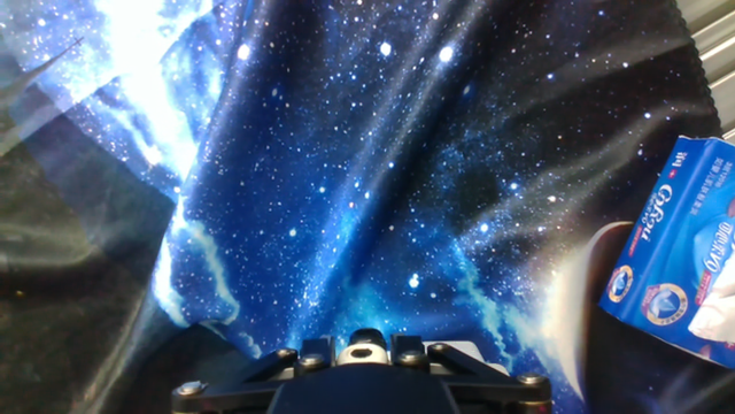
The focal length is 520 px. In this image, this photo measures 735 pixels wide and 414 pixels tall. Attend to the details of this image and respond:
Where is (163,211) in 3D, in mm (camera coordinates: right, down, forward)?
(-150, 6, 376)

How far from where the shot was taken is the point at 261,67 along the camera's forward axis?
1.130 ft

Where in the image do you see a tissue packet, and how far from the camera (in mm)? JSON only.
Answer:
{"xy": [689, 259], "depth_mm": 301}

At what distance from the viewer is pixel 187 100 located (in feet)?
1.21

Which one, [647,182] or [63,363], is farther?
[63,363]

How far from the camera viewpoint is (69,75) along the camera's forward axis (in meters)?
0.37

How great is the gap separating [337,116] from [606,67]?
184 millimetres

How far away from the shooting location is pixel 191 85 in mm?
368

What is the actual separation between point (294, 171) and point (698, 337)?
10.75 inches

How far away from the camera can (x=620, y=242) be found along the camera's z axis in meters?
0.34

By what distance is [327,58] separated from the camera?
36.7 cm

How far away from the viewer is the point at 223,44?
1.196 feet

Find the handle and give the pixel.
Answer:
(366, 343)

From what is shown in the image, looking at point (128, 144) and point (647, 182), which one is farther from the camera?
point (128, 144)

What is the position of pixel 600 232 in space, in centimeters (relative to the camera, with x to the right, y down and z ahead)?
(14.9, 2.0, 33.9)

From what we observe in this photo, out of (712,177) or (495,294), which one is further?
(495,294)

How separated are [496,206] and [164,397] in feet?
0.92

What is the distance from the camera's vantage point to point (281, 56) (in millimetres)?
353

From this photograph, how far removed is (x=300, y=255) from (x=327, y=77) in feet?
0.43
